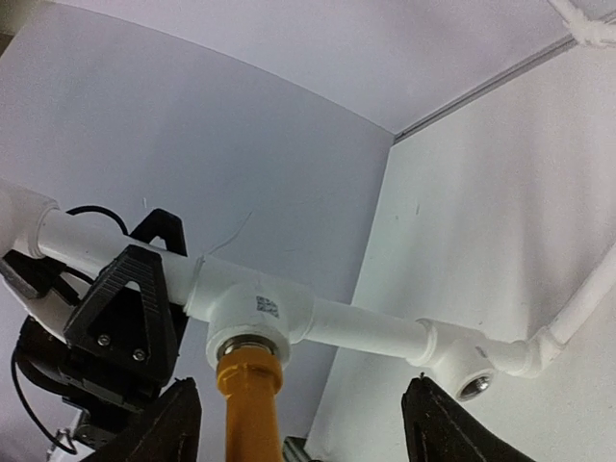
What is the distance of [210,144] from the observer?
0.64 meters

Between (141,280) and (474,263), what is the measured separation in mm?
400

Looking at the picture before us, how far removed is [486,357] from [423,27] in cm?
48.7

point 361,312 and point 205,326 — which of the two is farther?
point 205,326

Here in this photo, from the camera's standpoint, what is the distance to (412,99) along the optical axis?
62.3cm

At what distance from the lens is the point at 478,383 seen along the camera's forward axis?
0.606 ft

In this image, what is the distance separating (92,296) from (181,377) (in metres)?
0.51

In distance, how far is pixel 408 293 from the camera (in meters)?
0.51

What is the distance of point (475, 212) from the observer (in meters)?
0.43

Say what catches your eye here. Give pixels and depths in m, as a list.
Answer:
- tee fitting (253, 317): 0.140 m
- elbow socket (471, 373): 0.176 m

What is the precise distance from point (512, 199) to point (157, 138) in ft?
2.05

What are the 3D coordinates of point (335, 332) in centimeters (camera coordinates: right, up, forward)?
(1.9, -5.6, 17.8)

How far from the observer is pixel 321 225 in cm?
69.0

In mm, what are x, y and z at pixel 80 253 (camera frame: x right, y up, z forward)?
(-108, -11, 138)

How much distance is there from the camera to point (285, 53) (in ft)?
2.02

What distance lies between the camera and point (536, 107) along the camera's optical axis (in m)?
0.36

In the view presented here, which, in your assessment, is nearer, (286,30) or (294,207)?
(286,30)
